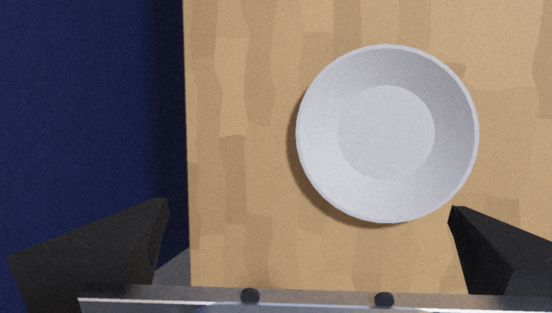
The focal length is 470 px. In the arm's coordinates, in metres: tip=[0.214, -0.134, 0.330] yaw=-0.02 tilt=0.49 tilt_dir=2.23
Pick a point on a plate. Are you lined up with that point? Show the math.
Plate: pixel (387, 134)
Spot straight below the gripper: (385, 129)
Gap right in the image ~ 0.002 m
Gap up in the image ~ -0.004 m
Image right, in the arm's axes = (cos(yaw), sin(yaw)) = (cos(-0.02), sin(-0.02)) = (1.000, -0.020)
Image up, in the arm's axes = (-sin(yaw), cos(yaw)) = (0.020, 1.000)
Move = gap right * image right + gap up * image up = 0.002 * (1.000, -0.020) + (-0.004) * (0.020, 1.000) = (0.002, -0.004) m
New position = tip + move = (0.214, -0.134) + (0.002, -0.004) = (0.216, -0.138) m
Distance to move = sqrt(0.002**2 + (-0.004)**2) = 0.004 m
Lined up (within 0.02 m)? 0.004 < 0.02, so yes
